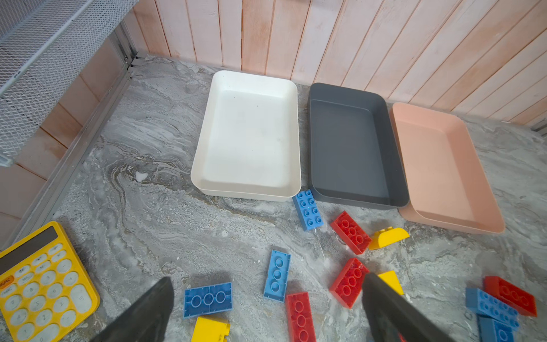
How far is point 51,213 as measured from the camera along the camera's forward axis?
0.990 feet

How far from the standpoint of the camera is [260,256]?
31.4cm

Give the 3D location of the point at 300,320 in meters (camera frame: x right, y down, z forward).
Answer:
(0.047, 0.191, 0.272)

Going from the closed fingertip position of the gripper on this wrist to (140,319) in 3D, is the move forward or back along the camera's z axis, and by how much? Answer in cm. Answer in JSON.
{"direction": "back", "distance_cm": 2.5}

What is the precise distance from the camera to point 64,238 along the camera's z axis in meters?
0.274

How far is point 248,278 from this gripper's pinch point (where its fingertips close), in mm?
229

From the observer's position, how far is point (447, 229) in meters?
0.379

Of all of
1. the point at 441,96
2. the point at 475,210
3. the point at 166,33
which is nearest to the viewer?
the point at 475,210

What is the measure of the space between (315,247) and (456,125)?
465 millimetres

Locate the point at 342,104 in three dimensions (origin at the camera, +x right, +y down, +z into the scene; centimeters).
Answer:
(18.8, -17.0, 48.4)

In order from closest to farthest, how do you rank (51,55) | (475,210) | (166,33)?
1. (51,55)
2. (475,210)
3. (166,33)

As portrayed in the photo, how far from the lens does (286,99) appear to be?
17.90 inches

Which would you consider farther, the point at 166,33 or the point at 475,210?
the point at 166,33

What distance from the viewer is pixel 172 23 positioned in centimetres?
44.5

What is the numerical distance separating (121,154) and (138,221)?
12.9cm

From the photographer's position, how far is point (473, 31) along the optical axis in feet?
1.350

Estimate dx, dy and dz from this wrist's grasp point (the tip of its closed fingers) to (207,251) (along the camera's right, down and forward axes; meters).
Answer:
(-0.096, 0.061, 0.213)

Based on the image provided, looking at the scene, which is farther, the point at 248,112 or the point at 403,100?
the point at 403,100

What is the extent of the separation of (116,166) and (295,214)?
333 mm

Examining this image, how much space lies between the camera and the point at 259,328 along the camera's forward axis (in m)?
0.275

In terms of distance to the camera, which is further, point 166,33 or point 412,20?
point 166,33

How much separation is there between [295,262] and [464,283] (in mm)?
310

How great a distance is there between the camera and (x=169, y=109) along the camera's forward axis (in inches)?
16.20

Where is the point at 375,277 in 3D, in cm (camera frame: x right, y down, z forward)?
(4.9, 4.3, 8.7)

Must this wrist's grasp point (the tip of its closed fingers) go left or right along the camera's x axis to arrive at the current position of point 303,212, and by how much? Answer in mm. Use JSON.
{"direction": "right", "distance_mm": 62}

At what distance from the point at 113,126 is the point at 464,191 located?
29.51 inches

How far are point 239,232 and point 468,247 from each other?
17.34 inches
